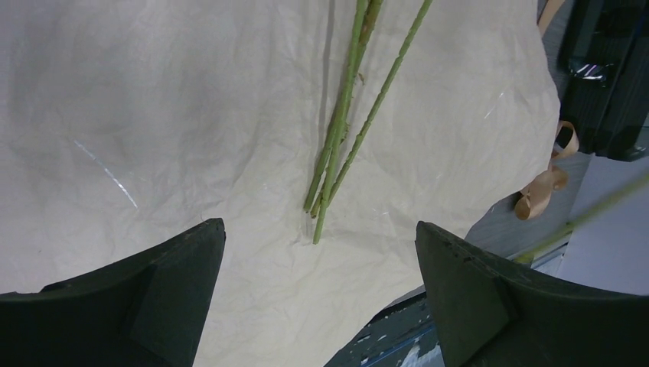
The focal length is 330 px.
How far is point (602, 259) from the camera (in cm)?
68.9
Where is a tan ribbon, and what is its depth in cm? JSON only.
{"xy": [550, 181], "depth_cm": 46.8}
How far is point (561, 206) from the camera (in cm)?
63.3
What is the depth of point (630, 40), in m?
0.407
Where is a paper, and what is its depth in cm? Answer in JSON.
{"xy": [167, 97], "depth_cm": 17.8}
